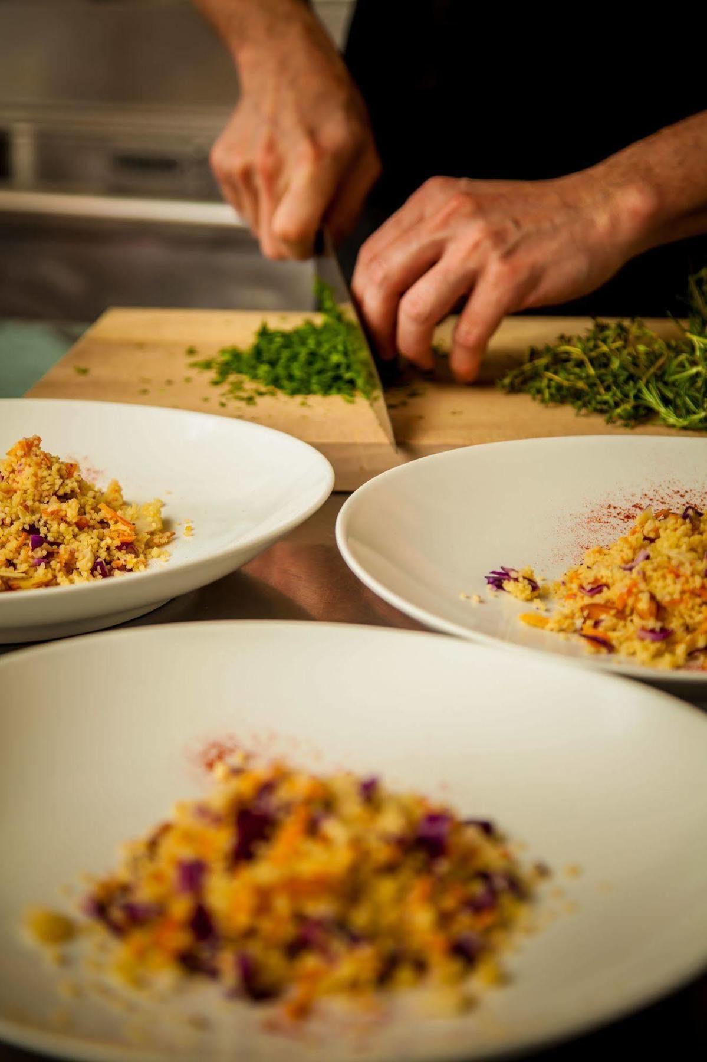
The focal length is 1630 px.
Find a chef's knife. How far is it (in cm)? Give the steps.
Position in the image: (348, 305)
Edges: (318, 233), (393, 445)
Apparent size = √((393 − 318)² + (445 − 233)²) = 225 px
Real size ≈ 13.0 cm
Distance from the camera = focal length × real size / apparent size = 1630 × 13.0 / 225 = 94.2 cm
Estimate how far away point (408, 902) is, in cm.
51.0
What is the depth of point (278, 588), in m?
0.69
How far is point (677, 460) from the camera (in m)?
0.76
